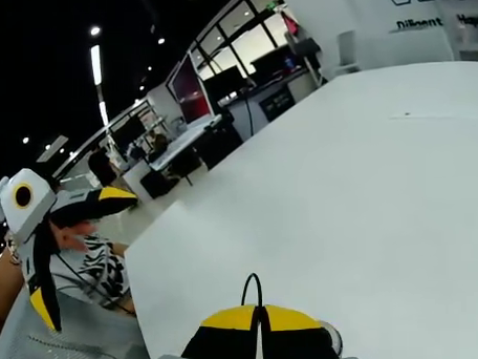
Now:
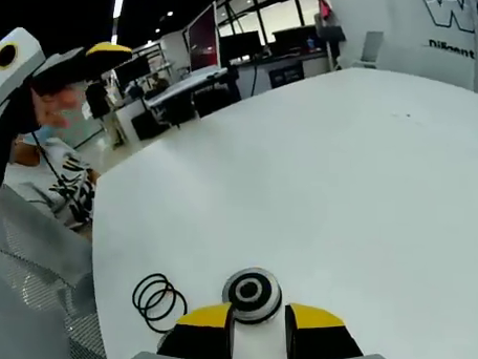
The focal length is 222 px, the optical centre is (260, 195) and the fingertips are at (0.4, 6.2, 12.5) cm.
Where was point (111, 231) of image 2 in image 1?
[151, 295]
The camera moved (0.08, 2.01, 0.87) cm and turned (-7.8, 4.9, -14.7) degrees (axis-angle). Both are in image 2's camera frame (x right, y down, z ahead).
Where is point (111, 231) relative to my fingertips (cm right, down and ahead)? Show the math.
Same point in image 1: (151, 295)
Lens distortion: too large to triangulate
Depth by eye ≈ 26.9 cm
Right of the camera ≈ -21.8 cm
Down from the camera ≈ 5.3 cm
From the fingertips = (right, down, depth) − fingertips = (-21.8, 5.3, 26.9) − (0.4, 6.2, 12.5) = (-22.2, -0.9, 14.4) cm
Would closing now pinch that exact spot? no
